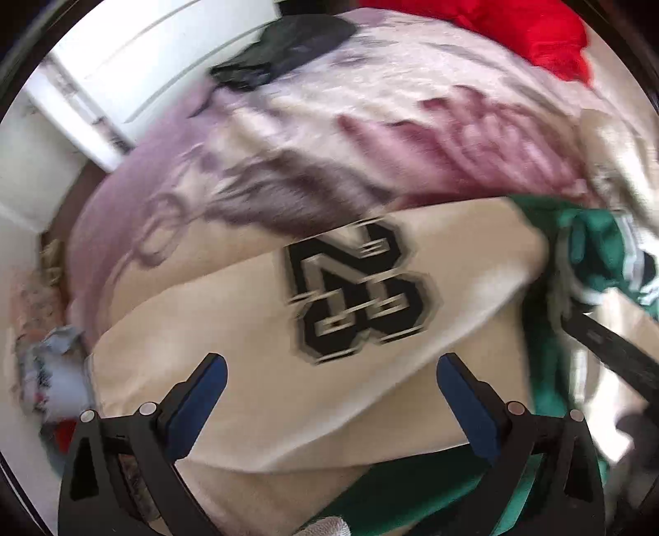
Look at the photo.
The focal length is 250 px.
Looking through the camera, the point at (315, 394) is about 16 cm away.
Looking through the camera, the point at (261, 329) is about 19 cm away.
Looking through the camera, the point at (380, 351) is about 16 cm away.
